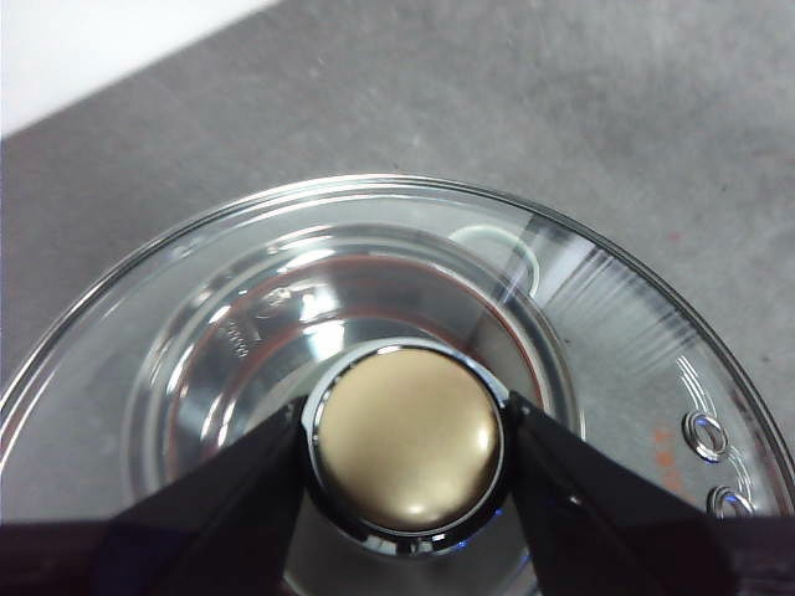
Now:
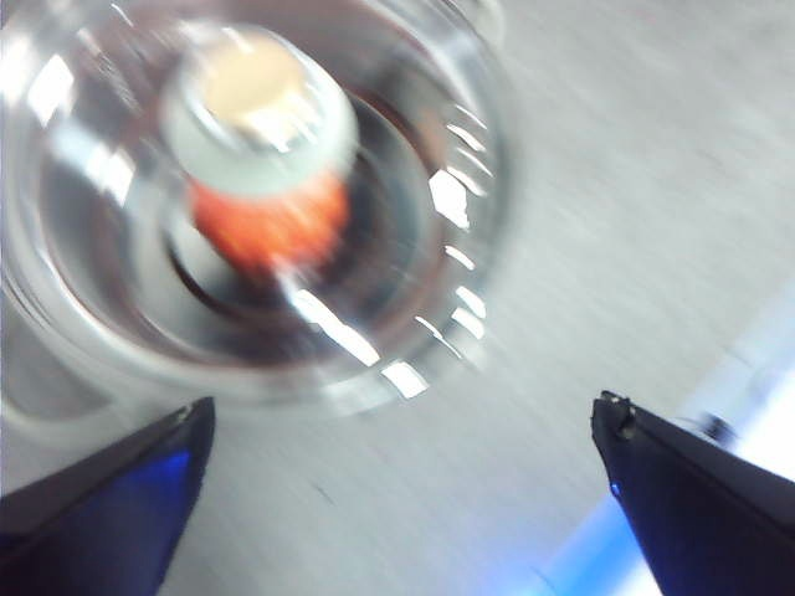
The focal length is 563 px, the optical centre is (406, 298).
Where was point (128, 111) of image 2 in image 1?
[241, 358]
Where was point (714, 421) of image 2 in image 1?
out of view
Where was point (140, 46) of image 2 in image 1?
[255, 307]
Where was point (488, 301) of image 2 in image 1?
hidden
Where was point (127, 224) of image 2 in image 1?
hidden
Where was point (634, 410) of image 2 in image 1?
on the gripper
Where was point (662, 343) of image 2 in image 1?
hidden
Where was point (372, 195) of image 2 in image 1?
hidden
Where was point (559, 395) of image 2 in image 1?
out of view
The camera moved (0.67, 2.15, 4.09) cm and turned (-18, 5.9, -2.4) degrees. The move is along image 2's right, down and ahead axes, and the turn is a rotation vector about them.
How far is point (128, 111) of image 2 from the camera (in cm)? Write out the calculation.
Match in image 1: (241, 358)
Lens distortion: small
Without the rotation = (241, 358) rotated by (18, -5.9, 2.4) degrees = (173, 169)
Disparity in y = 169 - 111 = 58 px
Pixels from centre = 169 - 298 = -129 px
Depth = (focal length * move down - pixels from centre * move ahead) / disparity = (563 * 2.15 - (-129) * 4.09) / 58 = (1210.45 - (-527.61)) / 58 = 1738.06 / 58 = 30.0 cm
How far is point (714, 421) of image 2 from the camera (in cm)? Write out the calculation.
Match in image 1: out of view, so can't triangulate
Depth by eye: about 42.1 cm
